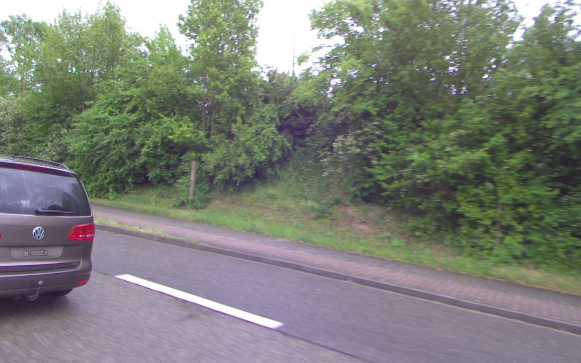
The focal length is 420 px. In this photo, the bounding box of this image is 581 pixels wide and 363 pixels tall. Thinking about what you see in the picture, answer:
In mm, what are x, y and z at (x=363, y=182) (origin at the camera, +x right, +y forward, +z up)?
(2459, 14035, -47)

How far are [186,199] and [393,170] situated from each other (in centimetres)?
769

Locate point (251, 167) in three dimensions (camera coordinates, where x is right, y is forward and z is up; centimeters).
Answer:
(-146, 1560, 50)

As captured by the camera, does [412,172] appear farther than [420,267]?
Yes

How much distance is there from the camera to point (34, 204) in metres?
4.48

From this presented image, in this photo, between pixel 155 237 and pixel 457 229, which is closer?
pixel 155 237

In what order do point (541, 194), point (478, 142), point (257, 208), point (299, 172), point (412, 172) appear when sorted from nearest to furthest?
1. point (541, 194)
2. point (478, 142)
3. point (412, 172)
4. point (257, 208)
5. point (299, 172)

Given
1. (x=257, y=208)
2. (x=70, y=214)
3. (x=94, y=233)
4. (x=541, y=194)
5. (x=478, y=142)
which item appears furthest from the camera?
(x=257, y=208)

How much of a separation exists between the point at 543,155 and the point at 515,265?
2.81 metres

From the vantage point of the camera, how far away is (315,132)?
17.5 m

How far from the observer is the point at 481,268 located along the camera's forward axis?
10246 millimetres

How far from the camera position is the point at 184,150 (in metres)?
18.7

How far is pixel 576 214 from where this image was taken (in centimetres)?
1026

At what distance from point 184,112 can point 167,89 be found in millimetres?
1847

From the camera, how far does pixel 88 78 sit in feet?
66.1

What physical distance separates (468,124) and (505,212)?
238cm

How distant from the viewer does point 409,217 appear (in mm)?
13368

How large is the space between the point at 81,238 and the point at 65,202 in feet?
3.43

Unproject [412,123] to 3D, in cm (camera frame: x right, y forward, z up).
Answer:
(437, 1518, 199)

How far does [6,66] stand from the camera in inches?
1053

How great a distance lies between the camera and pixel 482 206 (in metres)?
11.3

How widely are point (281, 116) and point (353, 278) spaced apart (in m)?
10.8

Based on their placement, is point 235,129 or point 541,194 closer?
point 541,194
